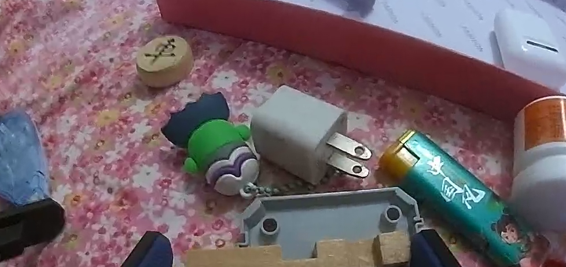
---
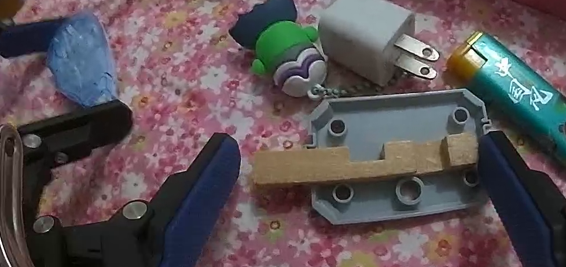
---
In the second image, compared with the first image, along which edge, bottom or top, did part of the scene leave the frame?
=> top
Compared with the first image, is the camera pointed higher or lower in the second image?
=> lower
